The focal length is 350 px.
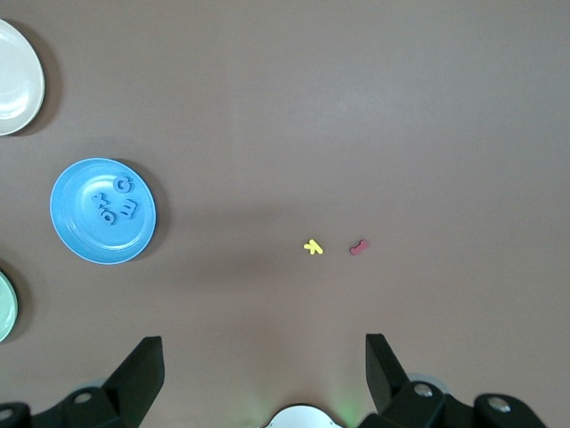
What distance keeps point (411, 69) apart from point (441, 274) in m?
0.38

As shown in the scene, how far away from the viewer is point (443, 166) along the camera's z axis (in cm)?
61.4

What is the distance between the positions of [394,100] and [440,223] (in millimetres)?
238

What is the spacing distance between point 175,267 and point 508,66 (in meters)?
0.70

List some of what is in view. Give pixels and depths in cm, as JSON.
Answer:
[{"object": "blue plate", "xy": [76, 227], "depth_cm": 64.6}]

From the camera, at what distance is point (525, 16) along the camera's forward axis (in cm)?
56.3

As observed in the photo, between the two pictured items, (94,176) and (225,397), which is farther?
(225,397)

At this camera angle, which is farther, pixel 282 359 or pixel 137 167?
pixel 282 359

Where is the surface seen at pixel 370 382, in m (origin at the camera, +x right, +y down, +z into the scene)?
(0.034, 0.067, 0.137)

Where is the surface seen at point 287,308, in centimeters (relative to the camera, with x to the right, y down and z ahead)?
(0.1, 18.3, 67.7)

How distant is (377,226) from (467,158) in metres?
0.20

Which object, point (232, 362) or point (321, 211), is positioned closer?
point (321, 211)

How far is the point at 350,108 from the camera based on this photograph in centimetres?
60.2

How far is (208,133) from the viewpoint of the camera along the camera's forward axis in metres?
0.62

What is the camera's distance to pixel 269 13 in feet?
1.89

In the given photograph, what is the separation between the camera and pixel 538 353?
2.218ft

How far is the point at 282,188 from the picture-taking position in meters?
0.63

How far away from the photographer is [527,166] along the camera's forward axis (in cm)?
60.9
